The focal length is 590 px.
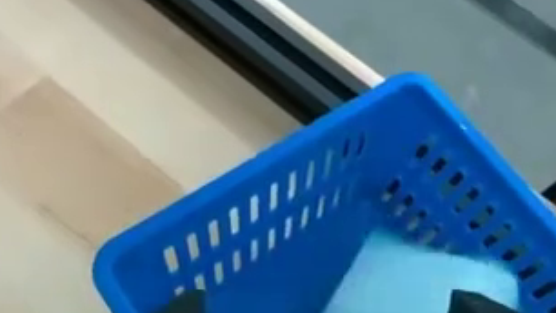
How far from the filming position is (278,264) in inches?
7.84

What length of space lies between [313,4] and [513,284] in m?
1.247

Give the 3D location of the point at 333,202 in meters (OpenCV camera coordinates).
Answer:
(0.019, 0.016, 0.205)

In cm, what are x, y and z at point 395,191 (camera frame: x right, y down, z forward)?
(4.0, 1.2, 20.2)

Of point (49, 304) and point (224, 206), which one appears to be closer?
point (224, 206)

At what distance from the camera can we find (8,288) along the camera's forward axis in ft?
0.625

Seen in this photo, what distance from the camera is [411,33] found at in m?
1.385

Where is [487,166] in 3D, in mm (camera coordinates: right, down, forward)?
(61, 3, 172)

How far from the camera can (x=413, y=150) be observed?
0.188 metres

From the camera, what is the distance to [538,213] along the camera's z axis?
0.164m

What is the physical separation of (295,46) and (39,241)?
117mm

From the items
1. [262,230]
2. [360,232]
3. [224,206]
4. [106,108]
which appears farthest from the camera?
[106,108]

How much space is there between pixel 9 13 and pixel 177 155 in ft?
0.300

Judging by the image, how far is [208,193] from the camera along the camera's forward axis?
15.3 centimetres

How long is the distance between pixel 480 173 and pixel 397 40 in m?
1.229

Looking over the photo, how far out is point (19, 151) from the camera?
0.215 meters

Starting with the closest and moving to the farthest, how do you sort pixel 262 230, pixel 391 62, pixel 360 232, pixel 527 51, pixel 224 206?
pixel 224 206 → pixel 262 230 → pixel 360 232 → pixel 391 62 → pixel 527 51

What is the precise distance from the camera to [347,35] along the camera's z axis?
4.357ft

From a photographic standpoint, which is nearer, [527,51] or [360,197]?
[360,197]

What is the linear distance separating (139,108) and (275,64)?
54 mm

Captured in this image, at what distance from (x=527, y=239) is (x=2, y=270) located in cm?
16.5

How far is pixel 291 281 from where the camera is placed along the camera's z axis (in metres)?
0.197

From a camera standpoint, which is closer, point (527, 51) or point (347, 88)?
point (347, 88)
